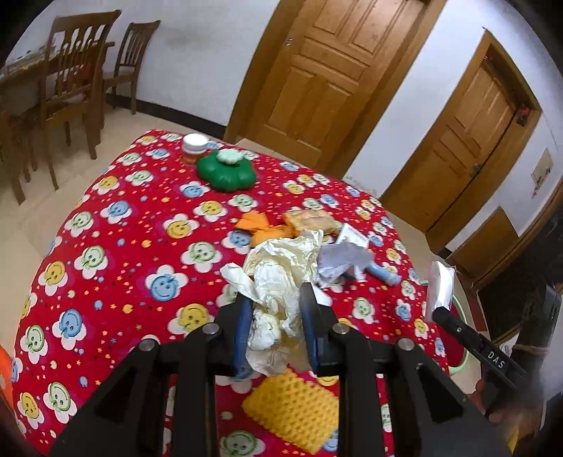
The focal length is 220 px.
[request] please estimate depth for the point at [371, 346]
[reply] Approximately 7.0 centimetres.
[request] Tell me the distance from the camera to the point at [128, 107].
[reply] Roughly 142.6 centimetres from the viewpoint.
[request] Estimate the distance between the camera and the point at [378, 102].
[reply] It's 115.2 centimetres away.
